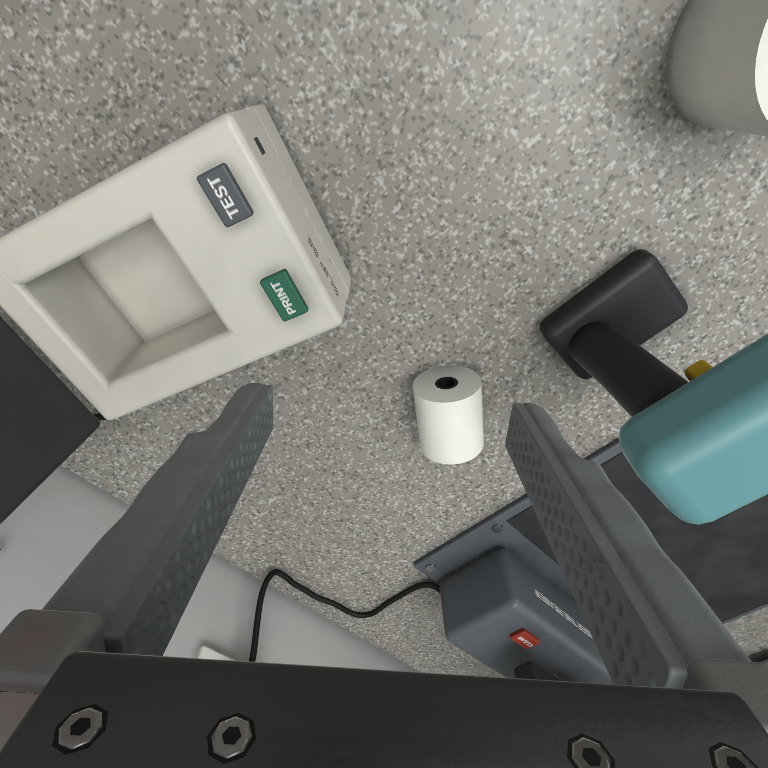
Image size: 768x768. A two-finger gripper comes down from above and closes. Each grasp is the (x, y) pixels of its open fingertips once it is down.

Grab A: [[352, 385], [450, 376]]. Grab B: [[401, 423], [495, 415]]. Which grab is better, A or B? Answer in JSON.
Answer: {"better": "B", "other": "finger_hits_object"}

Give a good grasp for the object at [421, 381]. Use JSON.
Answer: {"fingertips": [[402, 414], [493, 404]]}

